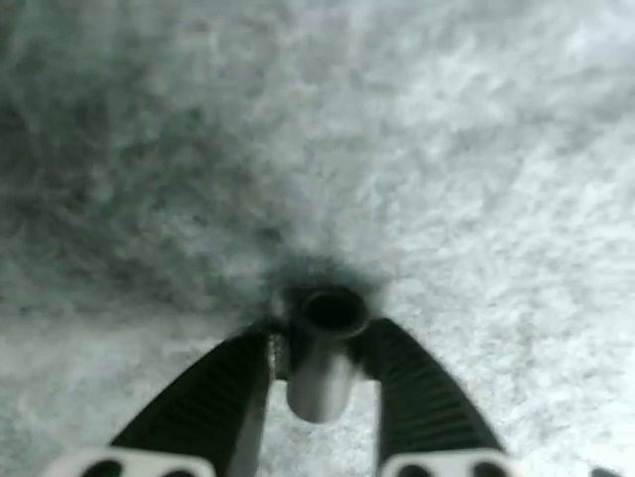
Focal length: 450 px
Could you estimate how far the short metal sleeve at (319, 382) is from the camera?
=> 11.0 cm
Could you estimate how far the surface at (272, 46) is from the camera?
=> 7.1 cm
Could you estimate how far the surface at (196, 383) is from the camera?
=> 9.1 cm
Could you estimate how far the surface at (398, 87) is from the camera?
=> 7.5 cm
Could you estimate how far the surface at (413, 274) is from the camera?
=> 10.5 cm
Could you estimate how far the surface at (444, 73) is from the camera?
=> 7.4 cm
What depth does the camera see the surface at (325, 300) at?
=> 10.5 cm
